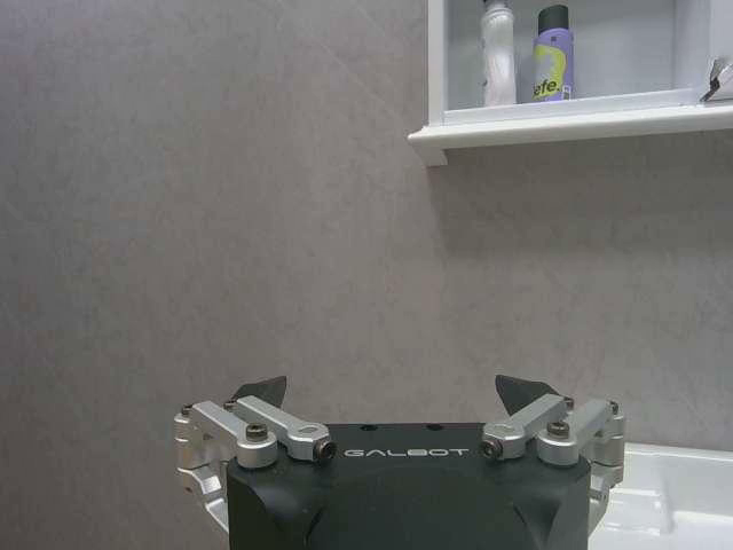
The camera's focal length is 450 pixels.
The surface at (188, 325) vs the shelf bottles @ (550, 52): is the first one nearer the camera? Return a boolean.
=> false
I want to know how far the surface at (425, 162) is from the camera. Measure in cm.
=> 60.9 centimetres
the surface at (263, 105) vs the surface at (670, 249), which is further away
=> the surface at (263, 105)
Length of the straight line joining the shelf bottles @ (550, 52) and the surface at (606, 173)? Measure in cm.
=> 16.3 centimetres
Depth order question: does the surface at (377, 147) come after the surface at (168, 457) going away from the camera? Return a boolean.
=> false
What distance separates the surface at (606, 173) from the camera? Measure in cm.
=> 55.9 centimetres
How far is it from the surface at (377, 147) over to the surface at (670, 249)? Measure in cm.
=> 39.9 centimetres
